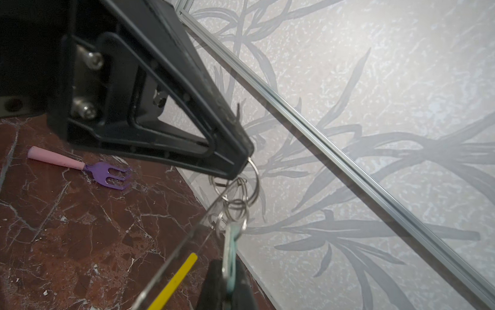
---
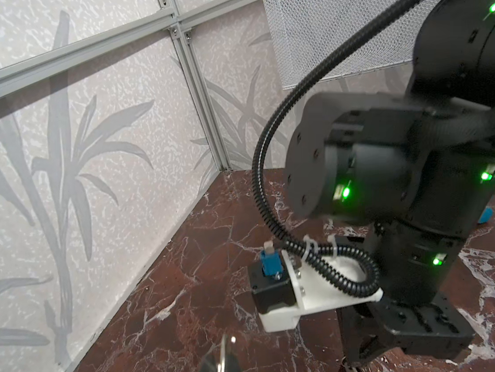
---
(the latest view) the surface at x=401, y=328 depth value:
20.5 cm
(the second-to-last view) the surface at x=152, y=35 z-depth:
6.7 cm
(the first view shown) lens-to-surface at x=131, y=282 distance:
36.9 cm
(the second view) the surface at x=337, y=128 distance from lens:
16.3 cm
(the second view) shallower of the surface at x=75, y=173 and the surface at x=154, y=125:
the surface at x=75, y=173
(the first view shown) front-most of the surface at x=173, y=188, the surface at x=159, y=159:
the surface at x=159, y=159
